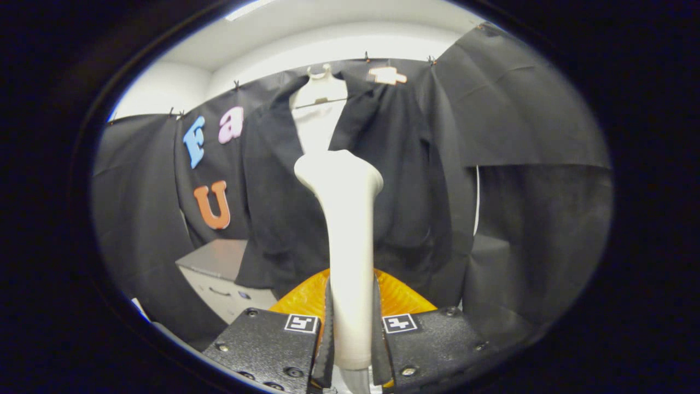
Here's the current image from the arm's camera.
range to the dark garment at (406,175) (millimetres) = 298
distance from camera to the point at (461,290) (millimetres) = 761
line length the point at (233,96) to the dark garment at (406,175) (millimetres) = 1085
the point at (445,158) z distance from camera (millimetres) = 755
range to the point at (275,155) (millimetres) = 281
the point at (461,290)–the point at (373,131) distance (millimetres) = 1073
depth at the point at (233,96) (millimetres) = 646
the point at (393,298) camera range (millimetres) = 88
